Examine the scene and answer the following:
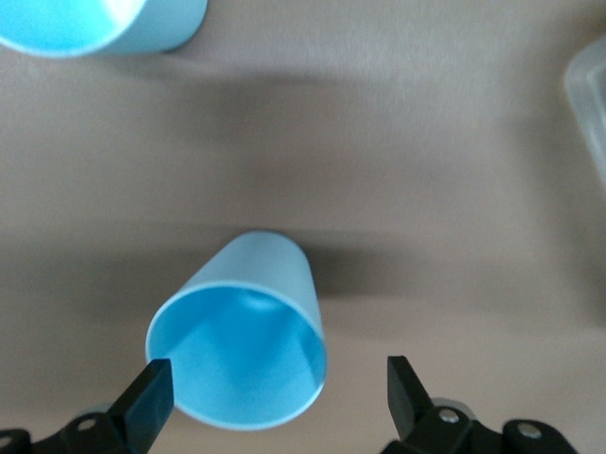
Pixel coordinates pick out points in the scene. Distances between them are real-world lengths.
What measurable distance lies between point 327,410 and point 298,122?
7.97 inches

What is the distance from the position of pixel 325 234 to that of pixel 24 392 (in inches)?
10.20

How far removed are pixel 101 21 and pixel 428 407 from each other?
224mm

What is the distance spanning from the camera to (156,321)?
15.4 cm

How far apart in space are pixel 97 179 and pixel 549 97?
25.3 cm

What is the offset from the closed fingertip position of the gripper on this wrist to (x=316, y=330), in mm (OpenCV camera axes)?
(15, -18, -15)

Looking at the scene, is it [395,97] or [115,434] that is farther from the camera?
[395,97]

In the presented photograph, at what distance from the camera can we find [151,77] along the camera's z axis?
19.4 cm

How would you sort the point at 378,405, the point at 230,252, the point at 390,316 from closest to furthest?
the point at 230,252, the point at 390,316, the point at 378,405

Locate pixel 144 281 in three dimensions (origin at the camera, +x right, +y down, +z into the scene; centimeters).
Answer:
(-10.4, 3.4, 23.7)

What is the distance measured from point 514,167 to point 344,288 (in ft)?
0.393

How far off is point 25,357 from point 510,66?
1.186ft

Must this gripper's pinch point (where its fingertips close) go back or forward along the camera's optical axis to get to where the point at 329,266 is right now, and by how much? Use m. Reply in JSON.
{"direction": "forward", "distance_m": 0.063}

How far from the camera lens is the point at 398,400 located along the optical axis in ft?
0.430

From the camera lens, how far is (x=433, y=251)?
0.220m

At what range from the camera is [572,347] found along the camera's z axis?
0.238m

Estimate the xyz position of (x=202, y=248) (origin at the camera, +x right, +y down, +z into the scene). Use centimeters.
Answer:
(-6.4, 1.2, 22.7)

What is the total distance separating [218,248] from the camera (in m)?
0.226

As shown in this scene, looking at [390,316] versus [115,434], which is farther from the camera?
[390,316]

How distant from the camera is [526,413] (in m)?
0.258

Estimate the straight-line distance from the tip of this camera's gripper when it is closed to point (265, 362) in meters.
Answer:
0.033

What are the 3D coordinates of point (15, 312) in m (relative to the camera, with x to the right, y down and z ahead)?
(-0.199, 0.058, 0.249)

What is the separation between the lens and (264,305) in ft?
0.782

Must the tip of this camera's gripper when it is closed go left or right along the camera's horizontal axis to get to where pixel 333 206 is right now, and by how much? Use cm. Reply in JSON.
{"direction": "right", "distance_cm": 2.7}

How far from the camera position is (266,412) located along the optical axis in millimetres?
162

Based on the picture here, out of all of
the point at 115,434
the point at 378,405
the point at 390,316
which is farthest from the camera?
the point at 378,405

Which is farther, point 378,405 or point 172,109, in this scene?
point 378,405
